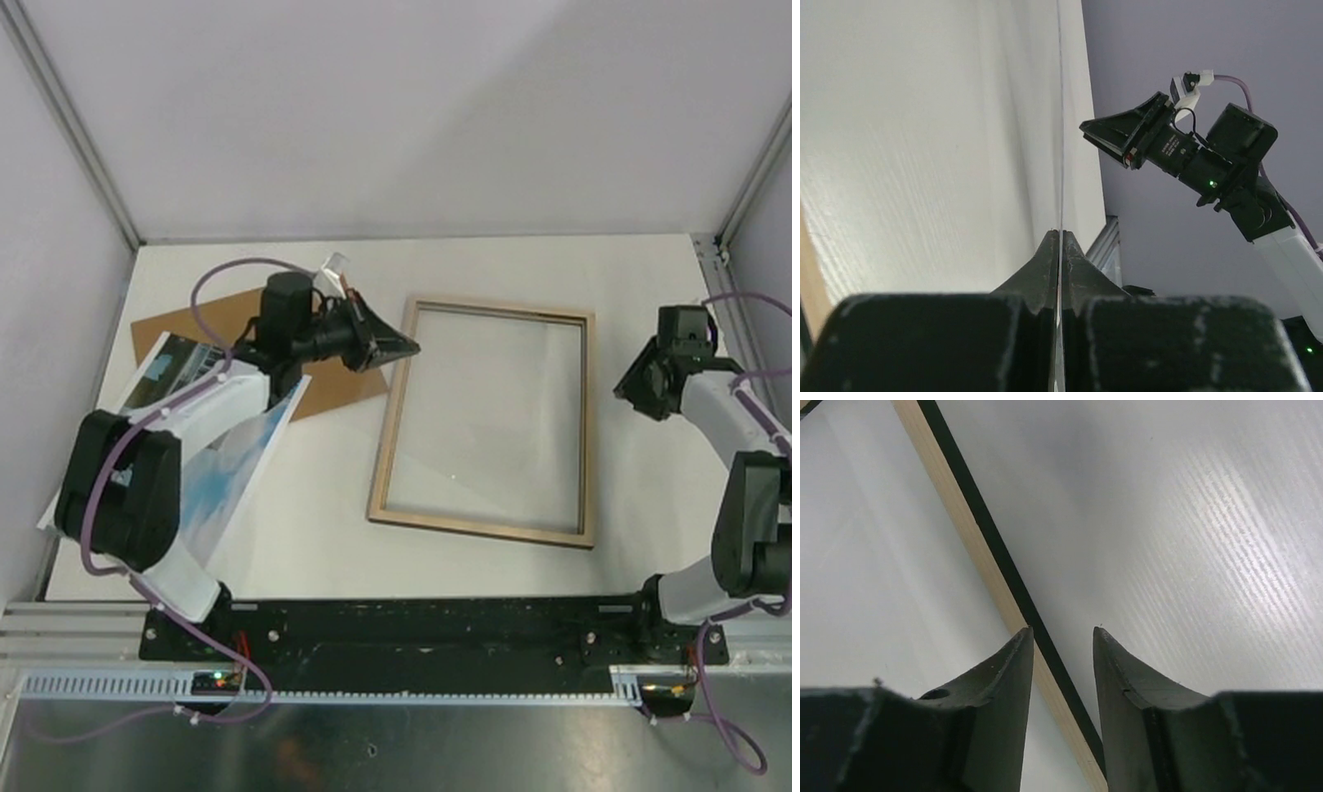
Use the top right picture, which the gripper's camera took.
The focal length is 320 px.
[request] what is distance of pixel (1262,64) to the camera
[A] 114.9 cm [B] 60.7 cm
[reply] [B]
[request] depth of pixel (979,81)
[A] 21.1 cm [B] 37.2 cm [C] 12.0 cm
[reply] [B]
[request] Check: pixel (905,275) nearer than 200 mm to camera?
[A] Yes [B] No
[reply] [B]
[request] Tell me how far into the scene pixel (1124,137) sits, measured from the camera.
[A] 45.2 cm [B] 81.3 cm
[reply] [A]
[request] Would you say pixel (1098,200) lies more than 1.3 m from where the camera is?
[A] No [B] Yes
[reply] [A]
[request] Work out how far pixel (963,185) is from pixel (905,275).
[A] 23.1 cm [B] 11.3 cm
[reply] [B]
